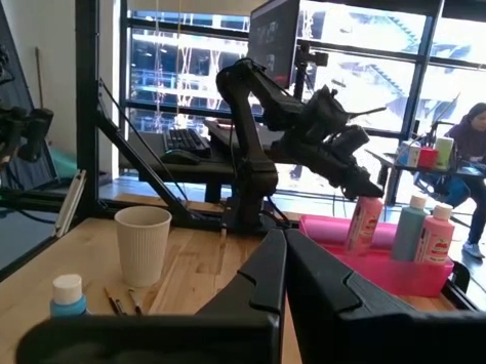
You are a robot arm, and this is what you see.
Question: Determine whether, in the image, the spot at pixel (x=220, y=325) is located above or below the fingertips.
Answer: below

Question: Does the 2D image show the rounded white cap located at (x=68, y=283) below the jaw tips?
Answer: yes

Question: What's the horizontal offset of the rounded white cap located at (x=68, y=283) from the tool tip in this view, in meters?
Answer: 0.205 m left

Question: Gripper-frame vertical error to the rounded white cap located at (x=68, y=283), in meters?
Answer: 0.158 m down

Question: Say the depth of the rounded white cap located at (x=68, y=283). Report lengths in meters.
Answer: roughly 0.339 m

